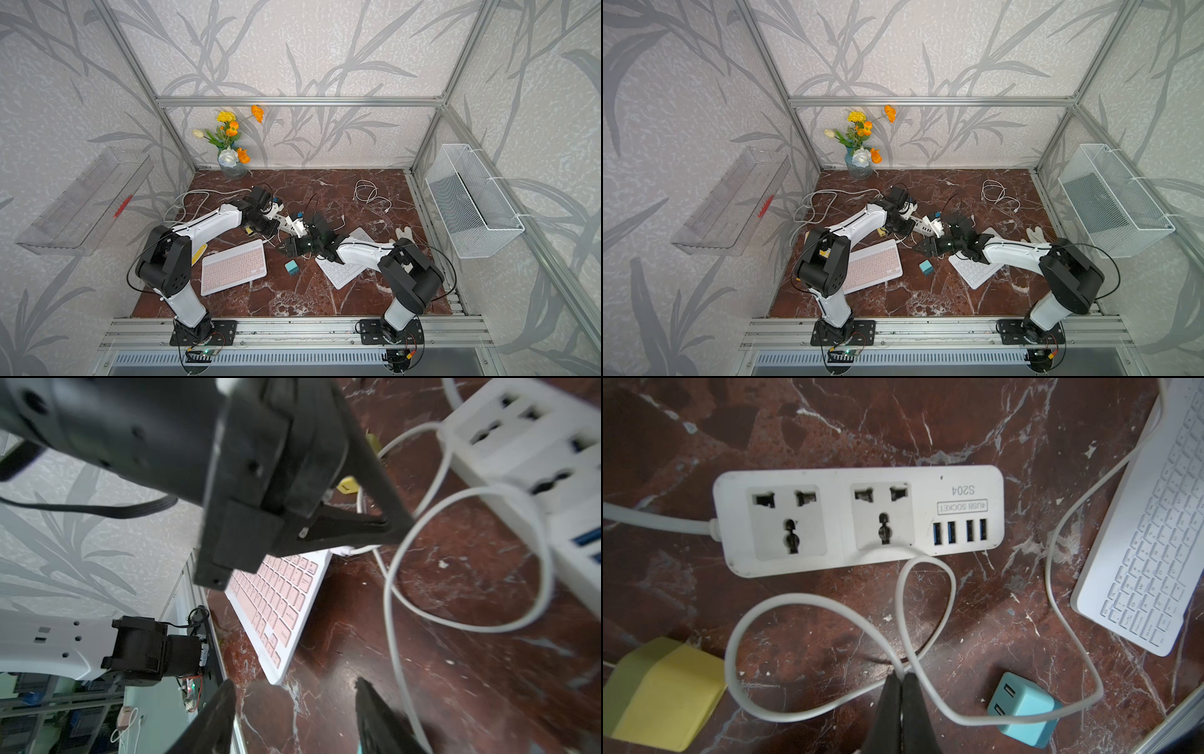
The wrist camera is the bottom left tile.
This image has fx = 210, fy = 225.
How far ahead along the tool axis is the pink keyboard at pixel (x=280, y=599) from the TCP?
12 centimetres or so.

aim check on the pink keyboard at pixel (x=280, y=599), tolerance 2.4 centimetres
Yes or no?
no

